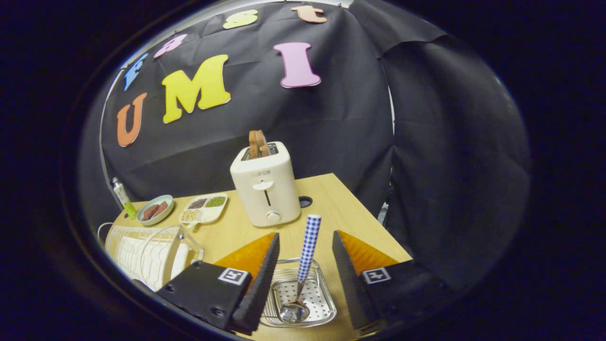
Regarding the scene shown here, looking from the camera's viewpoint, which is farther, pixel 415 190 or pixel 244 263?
pixel 415 190

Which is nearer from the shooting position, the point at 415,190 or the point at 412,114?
the point at 412,114

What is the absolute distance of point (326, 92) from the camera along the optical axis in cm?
54.3

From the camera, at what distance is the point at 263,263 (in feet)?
0.287

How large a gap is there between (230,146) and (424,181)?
32.88 inches

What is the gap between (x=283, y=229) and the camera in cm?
32.4

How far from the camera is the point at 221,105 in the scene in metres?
0.472

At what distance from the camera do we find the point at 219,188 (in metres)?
0.594

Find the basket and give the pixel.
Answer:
(326, 305)

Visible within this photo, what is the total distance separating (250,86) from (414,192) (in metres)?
0.900

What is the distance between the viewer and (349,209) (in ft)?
1.215

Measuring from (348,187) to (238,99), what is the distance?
0.674 m

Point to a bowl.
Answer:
(155,210)

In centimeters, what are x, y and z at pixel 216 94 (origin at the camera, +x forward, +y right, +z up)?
(44.7, -36.7, 36.6)

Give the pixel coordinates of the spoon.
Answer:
(303, 270)

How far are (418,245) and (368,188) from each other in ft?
1.605

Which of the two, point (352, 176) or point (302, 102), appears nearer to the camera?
point (302, 102)

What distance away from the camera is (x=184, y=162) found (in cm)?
50.7

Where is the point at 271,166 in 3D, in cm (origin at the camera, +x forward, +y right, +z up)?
(27.2, -6.4, 1.6)

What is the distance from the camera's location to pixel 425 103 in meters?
0.389

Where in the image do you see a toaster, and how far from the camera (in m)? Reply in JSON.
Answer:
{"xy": [266, 189], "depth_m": 0.282}

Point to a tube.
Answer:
[123, 197]

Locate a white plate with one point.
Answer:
[180,260]
